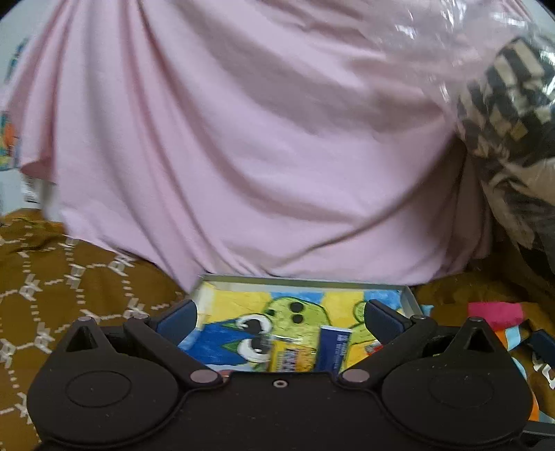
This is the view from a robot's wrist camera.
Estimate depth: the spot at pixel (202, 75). approx. 32.8 centimetres
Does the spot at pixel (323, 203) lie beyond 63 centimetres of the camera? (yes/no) no
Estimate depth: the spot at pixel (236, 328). approx. 36.7 centimetres
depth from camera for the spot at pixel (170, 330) approx. 10.7 centimetres
